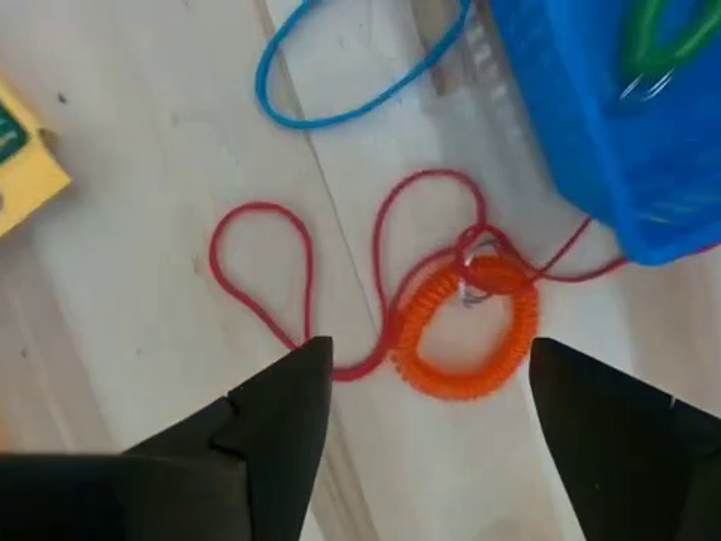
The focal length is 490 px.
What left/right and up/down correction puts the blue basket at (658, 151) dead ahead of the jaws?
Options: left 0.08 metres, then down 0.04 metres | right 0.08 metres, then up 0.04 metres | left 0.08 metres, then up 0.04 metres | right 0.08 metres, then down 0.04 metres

right 0.08 metres, then up 0.04 metres

